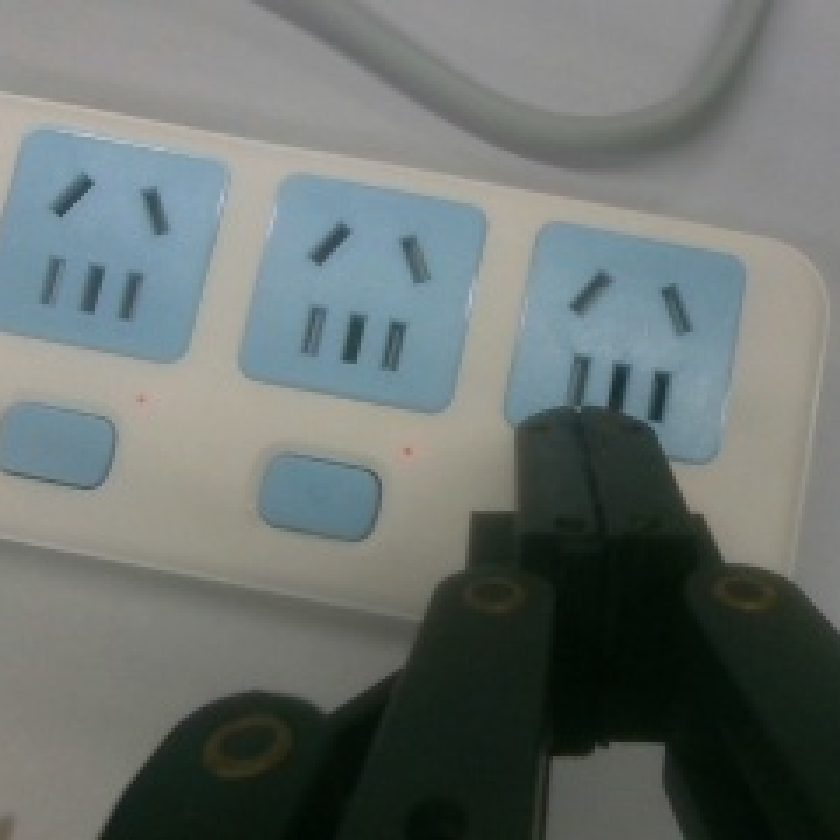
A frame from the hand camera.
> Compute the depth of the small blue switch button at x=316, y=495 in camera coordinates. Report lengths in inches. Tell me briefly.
Around 4.5 in.
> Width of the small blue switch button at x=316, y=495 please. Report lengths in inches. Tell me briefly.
0.5 in
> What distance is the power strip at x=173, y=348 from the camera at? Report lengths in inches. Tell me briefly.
Depth: 4.6 in.
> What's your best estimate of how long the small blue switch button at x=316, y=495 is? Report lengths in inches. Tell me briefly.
close to 0.7 in
